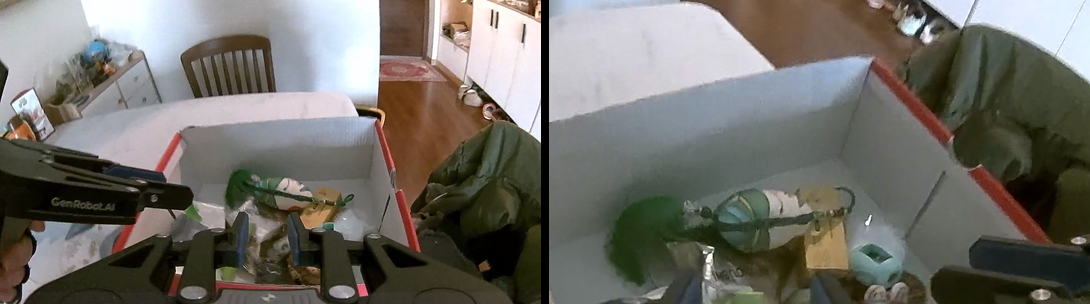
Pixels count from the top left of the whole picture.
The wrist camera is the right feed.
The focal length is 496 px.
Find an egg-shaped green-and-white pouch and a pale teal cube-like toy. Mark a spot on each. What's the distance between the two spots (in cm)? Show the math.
Egg-shaped green-and-white pouch: at (753, 222), depth ≈ 29.5 cm
Pale teal cube-like toy: at (871, 264), depth ≈ 30.9 cm
Difference in the image plane ≈ 8.1 cm
Depth difference = 30.9 - 29.5 = 1.4 cm
Straight-line distance = √(difference in the image plane² + depth difference²) = √(8.1² + 1.4²) = 8.2 cm
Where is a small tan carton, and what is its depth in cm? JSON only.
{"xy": [826, 249], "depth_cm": 33.3}
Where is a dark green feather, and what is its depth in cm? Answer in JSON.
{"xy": [642, 235], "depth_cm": 31.5}
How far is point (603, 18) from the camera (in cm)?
53.7
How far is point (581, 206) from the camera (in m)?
0.318
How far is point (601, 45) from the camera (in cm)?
50.2
